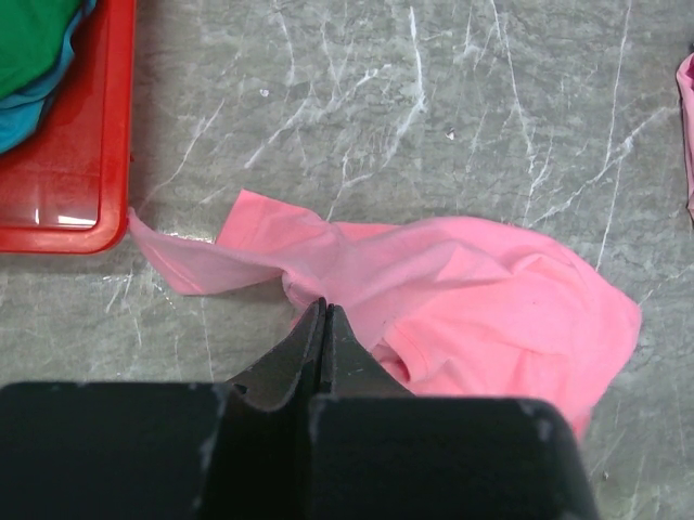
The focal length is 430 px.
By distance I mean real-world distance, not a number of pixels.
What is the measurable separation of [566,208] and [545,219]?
3.1 centimetres

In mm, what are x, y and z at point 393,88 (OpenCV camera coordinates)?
(44, -161, 390)

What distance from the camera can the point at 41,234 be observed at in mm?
229

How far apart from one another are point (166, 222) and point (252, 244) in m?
0.066

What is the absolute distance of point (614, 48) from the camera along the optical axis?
48.3 cm

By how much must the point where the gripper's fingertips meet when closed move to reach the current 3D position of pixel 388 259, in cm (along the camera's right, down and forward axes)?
(4.2, -2.0, 20.7)

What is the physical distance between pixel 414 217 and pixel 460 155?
80mm

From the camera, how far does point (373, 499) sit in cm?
2.9

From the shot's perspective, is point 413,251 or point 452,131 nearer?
point 413,251

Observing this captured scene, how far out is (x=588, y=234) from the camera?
17.73 inches

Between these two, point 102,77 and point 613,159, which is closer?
point 102,77

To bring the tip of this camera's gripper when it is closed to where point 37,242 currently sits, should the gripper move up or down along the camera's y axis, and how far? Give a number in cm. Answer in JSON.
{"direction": "up", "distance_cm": 2.9}

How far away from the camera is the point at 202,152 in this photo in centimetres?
33.3

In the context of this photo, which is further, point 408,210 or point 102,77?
point 408,210

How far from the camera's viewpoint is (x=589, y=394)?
1.223 feet

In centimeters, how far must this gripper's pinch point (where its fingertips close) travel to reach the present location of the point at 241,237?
19.8

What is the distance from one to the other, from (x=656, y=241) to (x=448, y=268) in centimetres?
30.2

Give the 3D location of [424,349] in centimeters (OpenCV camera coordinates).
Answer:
(6.3, 6.9, 33.9)

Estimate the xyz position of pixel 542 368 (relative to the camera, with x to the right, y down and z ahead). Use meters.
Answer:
(0.167, 0.090, 0.358)

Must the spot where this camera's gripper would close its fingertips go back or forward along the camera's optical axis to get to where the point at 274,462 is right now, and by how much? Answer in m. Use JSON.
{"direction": "back", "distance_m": 0.095}

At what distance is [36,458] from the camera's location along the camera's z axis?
3.0 centimetres

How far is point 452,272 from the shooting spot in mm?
352

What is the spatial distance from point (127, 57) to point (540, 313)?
35.5 centimetres

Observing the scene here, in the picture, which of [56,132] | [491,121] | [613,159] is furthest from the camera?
[613,159]

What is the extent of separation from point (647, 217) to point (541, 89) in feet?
0.637

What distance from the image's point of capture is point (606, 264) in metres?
0.455

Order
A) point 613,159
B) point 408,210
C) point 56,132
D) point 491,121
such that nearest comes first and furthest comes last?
1. point 56,132
2. point 408,210
3. point 491,121
4. point 613,159
